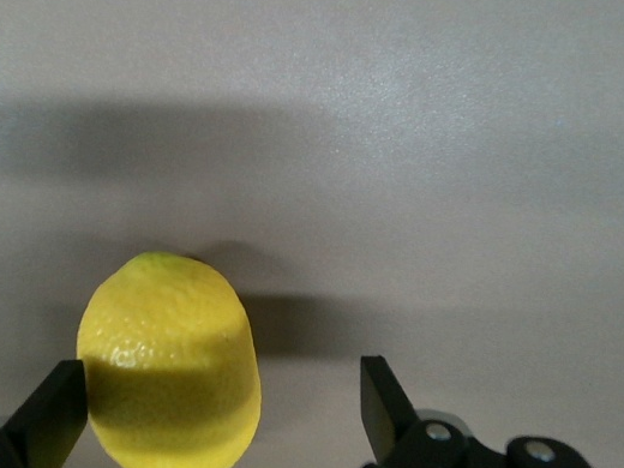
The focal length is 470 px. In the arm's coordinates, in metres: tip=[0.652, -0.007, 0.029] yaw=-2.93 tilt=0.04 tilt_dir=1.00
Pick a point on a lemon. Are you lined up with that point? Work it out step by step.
Lemon: pixel (171, 369)
Where the gripper would land: (225, 364)
Gap right in the image ≈ -0.016 m
Gap up in the image ≈ 0.008 m
Image right, in the arm's axes = (cos(yaw), sin(yaw)) = (cos(-2.93), sin(-2.93)) = (-0.978, -0.210)
Image up, in the arm's axes = (-sin(yaw), cos(yaw)) = (0.210, -0.978)
Move = gap right · image right + gap up · image up = -0.016 · (-0.978, -0.210) + 0.008 · (0.210, -0.978) = (0.017, -0.004) m
New position = tip + move = (0.652, -0.007) + (0.017, -0.004) = (0.669, -0.011) m
Length of the move = √(0.017² + (-0.004)²) = 0.017 m
Lined up (within 0.02 m)? 0.017 < 0.02, so yes
